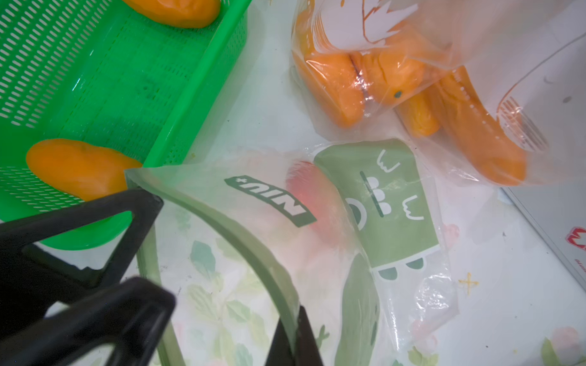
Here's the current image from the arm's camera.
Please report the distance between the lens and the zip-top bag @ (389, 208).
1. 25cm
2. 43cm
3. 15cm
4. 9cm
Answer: 1
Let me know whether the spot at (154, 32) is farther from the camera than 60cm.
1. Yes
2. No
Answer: 2
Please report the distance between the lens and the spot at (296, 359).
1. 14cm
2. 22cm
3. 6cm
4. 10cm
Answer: 3
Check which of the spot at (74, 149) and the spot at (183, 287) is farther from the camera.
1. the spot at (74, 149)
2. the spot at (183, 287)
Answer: 2
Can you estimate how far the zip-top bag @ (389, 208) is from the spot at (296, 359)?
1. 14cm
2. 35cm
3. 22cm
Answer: 3
